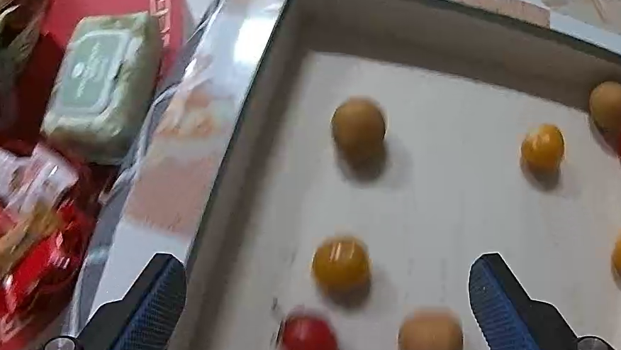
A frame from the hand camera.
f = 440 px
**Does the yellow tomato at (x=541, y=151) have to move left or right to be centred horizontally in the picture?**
Left.

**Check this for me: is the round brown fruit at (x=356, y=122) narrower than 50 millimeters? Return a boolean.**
True

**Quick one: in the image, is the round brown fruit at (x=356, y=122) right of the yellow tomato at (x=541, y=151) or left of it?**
Left.

